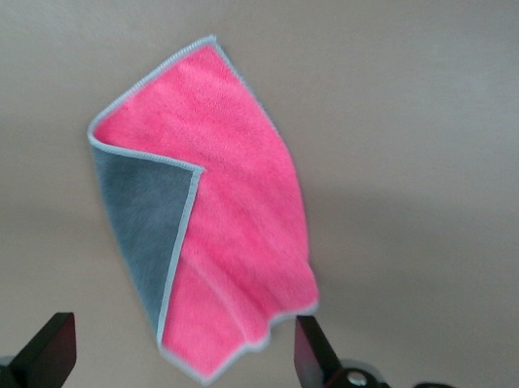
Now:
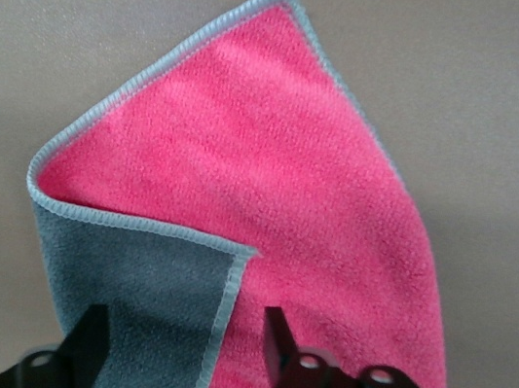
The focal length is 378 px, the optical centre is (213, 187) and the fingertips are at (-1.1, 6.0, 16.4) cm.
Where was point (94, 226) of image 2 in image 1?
[122, 156]
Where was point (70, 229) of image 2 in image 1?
[110, 158]
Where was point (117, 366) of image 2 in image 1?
[135, 231]
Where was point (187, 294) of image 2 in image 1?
[170, 193]
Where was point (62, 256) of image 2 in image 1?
[107, 172]
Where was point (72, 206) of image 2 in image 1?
[111, 146]
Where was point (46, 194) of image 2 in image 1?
[98, 141]
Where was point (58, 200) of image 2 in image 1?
[105, 144]
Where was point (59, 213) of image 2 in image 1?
[105, 150]
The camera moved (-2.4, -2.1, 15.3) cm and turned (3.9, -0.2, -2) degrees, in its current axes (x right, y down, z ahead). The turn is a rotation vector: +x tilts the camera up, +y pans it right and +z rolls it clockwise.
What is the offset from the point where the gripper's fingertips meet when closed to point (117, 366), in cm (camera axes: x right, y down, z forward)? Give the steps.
Same point in image 1: (135, 231)
Lens distortion: small
With the camera's turn undone = (135, 231) rotated by (-3.9, 0.2, 2) degrees = (134, 255)
Disparity in y = 255 - 366 = -111 px
Pixels from centre = 255 - 187 = 68 px
Depth = (focal length × move down - pixels from centre × move ahead) / disparity = (378 × (-2.1) - 68 × 15.3) / (-111) = (-793.8 - 1040.4) / (-111) = -1834.2 / (-111) = 16.5 cm
Right of the camera = (x - centre x) × depth / focal length = (117 - 213) × 16.5 / 378 = -4.2 cm
Down from the camera = (y - centre y) × depth / focal length = (366 - 187) × 16.5 / 378 = 7.8 cm
Offset = (right, down, depth) - fingertips = (-4.2, 7.8, 16.5) - (-1.1, 6.0, 16.4) = (-3.1, 1.8, 0.1) cm
Between the fingers? no
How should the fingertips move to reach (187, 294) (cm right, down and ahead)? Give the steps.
Same point in image 1: (170, 193)
Lens distortion: small
With the camera's turn undone = (170, 193) rotated by (-3.9, 0.2, 2) degrees = (171, 217)
Disparity in y = 217 - 294 = -77 px
Pixels from centre = 217 - 187 = 30 px
Depth = (focal length × move down - pixels from centre × move ahead) / disparity = (378 × (-2.1) - 30 × 15.3) / (-77) = (-793.8 - 459) / (-77) = -1252.8 / (-77) = 16.3 cm
Right of the camera = (x - centre x) × depth / focal length = (187 - 213) × 16.3 / 378 = -1.1 cm
Down from the camera = (y - centre y) × depth / focal length = (294 - 187) × 16.3 / 378 = 4.6 cm
Offset = (right, down, depth) - fingertips = (-1.1, 4.6, 16.3) - (-1.1, 6.0, 16.4) = (0.0, -1.4, -0.1) cm
Between the fingers? maybe
